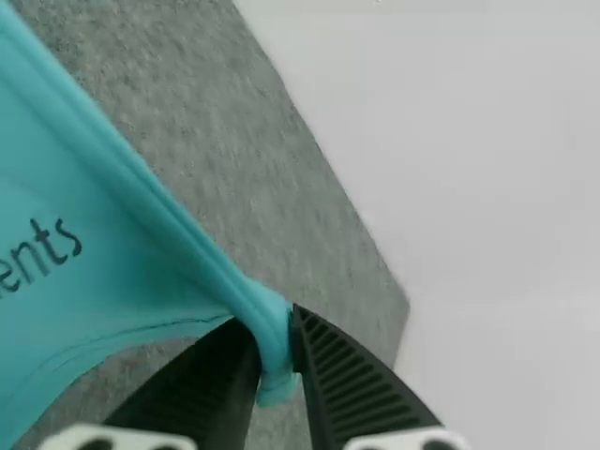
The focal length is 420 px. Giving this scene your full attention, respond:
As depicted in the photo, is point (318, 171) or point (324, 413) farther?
point (318, 171)

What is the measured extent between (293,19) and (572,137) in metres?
0.29

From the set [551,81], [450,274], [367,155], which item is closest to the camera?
[551,81]

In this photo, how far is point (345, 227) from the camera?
1.717ft

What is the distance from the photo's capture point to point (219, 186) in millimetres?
359

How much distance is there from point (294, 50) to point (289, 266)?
22.0cm

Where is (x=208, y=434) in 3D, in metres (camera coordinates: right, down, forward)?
(-0.018, 0.038, 0.078)

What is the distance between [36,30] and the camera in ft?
0.82

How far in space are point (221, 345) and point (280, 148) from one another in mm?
341

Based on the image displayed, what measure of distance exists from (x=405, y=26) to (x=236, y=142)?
18.4cm

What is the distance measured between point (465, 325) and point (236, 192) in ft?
1.17

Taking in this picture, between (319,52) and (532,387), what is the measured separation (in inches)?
16.84

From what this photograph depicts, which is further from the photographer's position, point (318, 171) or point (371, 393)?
point (318, 171)

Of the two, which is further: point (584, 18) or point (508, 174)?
point (508, 174)

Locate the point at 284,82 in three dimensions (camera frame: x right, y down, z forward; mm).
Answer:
(-26, -149, 438)

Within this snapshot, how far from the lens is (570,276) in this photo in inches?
20.21

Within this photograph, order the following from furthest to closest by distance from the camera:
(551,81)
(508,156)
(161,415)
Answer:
1. (508,156)
2. (551,81)
3. (161,415)

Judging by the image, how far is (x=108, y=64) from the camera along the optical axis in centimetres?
28.6

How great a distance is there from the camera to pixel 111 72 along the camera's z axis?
0.29 meters

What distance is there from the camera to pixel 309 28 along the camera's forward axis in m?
0.41

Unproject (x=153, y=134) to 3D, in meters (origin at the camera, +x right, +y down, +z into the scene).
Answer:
(-0.114, -0.067, 0.311)

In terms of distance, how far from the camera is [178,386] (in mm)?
88

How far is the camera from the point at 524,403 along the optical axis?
46.4 cm
